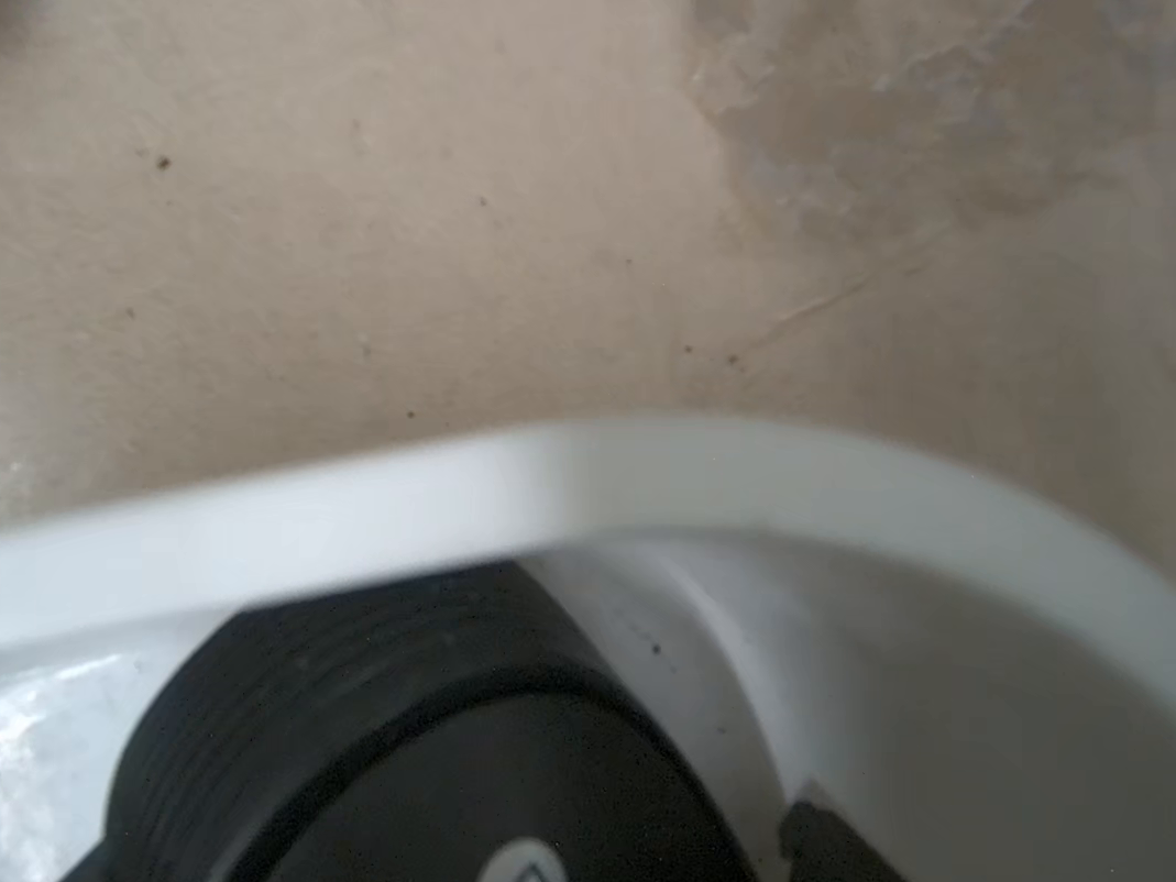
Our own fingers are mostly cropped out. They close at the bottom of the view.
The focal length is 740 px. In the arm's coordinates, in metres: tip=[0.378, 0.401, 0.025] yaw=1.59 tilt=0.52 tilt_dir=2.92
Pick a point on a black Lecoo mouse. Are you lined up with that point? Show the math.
Black Lecoo mouse: at (446, 870)
Spot straight below the gripper: (485, 861)
Offset right in the image ≈ -0.008 m
Offset up in the image ≈ 0.015 m
Image right, in the arm's axes = (cos(yaw), sin(yaw)) = (cos(1.59), sin(1.59)) = (-0.019, 1.000)
Image up, in the arm's axes = (-sin(yaw), cos(yaw)) = (-1.000, -0.019)
Move = offset right × image right + offset up × image up = -0.008 × (-0.019, 1.000) + 0.015 × (-1.000, -0.019) = (-0.015, -0.008) m
Target = tip + move = (0.378, 0.401) + (-0.015, -0.008) = (0.363, 0.393) m
Length of the move = √((-0.015)² + (-0.008)²) = 0.017 m
Lined up (within 0.02 m)? 0.017 < 0.02, so yes
